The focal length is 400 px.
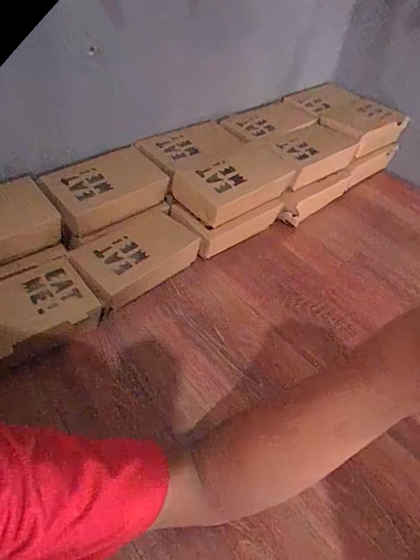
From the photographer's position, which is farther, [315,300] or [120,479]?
[315,300]

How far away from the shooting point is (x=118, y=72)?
595mm

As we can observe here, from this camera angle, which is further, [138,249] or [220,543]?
[138,249]

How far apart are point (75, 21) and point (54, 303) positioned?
1.090 feet

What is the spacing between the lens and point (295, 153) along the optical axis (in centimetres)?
63.6

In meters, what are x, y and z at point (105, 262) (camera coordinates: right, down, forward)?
(-0.133, -0.022, 0.513)

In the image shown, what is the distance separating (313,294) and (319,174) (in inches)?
8.75

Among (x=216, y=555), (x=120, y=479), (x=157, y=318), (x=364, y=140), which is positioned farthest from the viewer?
(x=364, y=140)

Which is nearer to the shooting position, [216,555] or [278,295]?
[216,555]

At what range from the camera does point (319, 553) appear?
346 mm

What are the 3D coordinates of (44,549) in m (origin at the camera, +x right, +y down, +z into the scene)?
(-0.104, 0.169, 0.253)

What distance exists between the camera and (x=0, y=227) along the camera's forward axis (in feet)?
1.568

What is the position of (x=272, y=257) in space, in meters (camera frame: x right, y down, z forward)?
(0.095, -0.035, 0.621)

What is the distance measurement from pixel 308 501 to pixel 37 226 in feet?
1.393

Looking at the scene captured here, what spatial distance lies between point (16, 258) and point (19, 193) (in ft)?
0.297

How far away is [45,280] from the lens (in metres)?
0.481

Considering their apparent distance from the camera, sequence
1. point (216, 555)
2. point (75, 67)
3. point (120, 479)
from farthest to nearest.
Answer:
point (75, 67) → point (216, 555) → point (120, 479)

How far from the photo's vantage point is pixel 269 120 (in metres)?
0.714

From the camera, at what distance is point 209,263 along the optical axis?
1.953ft

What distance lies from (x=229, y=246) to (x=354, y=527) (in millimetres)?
377

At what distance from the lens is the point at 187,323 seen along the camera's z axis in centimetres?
51.8

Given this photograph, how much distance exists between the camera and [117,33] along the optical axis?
0.475 metres

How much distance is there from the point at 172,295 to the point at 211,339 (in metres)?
0.087
